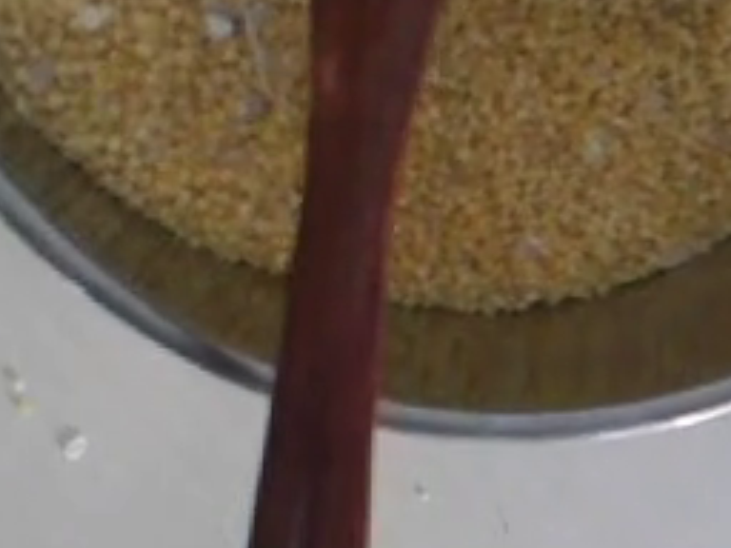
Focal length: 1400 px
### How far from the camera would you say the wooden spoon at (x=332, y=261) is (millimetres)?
111 millimetres

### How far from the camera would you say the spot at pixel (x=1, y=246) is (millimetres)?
182 millimetres

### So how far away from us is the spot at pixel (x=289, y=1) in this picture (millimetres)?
138 millimetres

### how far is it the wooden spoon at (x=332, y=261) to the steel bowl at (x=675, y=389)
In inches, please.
1.9 inches

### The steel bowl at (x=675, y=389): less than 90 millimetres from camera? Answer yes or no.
no

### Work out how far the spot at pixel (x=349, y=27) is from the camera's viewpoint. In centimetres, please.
11.6 centimetres

